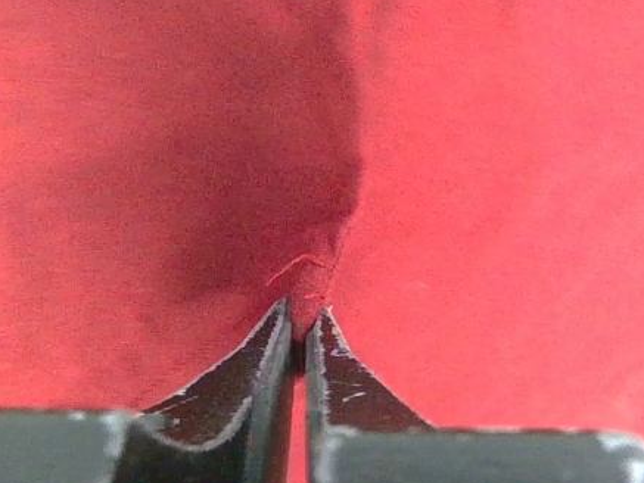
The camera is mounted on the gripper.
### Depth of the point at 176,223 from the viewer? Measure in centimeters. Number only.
15.7

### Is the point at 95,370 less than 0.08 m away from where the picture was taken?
no

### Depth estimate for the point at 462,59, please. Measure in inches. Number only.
6.8

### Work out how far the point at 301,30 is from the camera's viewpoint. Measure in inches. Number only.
5.8

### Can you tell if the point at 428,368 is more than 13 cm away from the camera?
yes

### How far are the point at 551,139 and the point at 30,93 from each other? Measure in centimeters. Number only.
16.2

